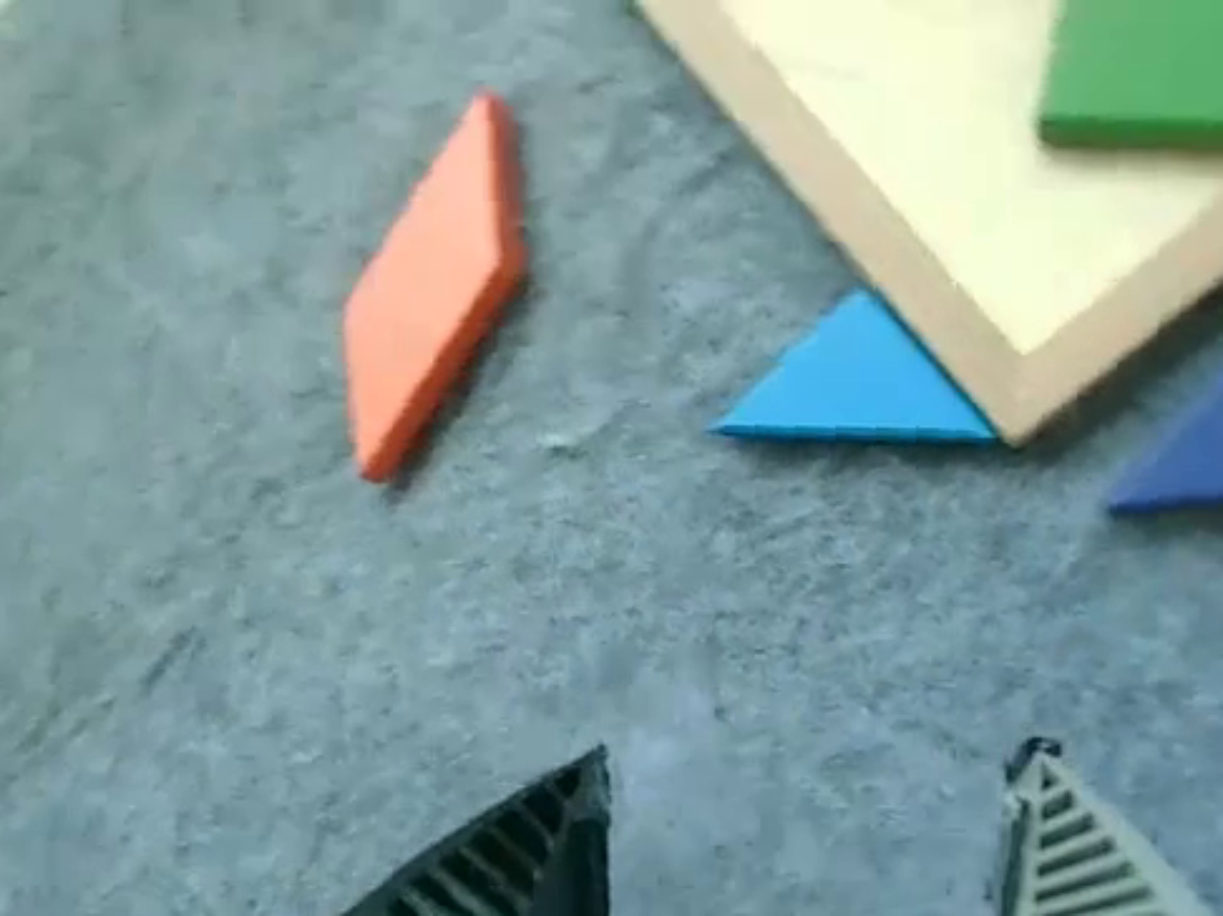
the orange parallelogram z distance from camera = 0.221 m
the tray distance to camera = 0.196 m
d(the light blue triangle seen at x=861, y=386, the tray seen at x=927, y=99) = 0.051 m
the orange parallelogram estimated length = 0.062 m
